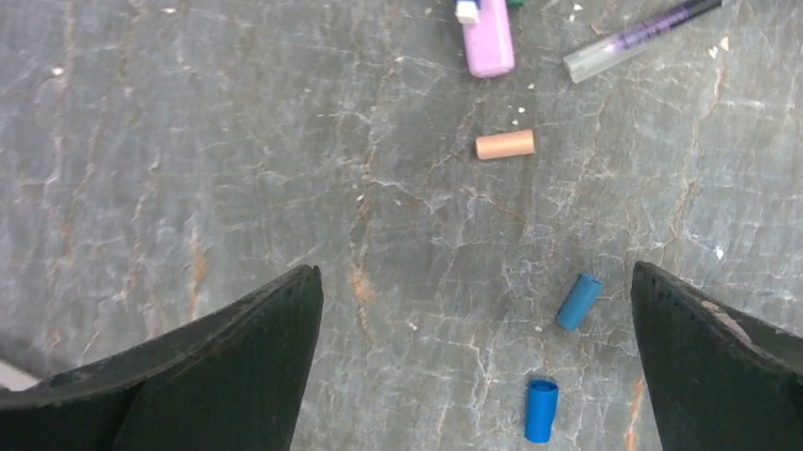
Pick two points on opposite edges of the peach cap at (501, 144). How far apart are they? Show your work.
Real size ~ 3.1 cm
Endpoints: (476, 148), (535, 141)
Apparent size = sqrt((535 - 476)**2 + (148 - 141)**2) = 59 px
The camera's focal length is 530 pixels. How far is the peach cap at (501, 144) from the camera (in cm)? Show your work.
Depth = focal length * real size / apparent size = 530 * 3.1 / 59 = 27.8 cm
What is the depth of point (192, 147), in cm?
30.7
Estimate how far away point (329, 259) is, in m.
0.307
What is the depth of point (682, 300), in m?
0.112
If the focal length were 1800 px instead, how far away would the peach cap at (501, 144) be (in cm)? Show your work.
Depth = focal length * real size / apparent size = 1800 * 3.1 / 59 = 94.6 cm
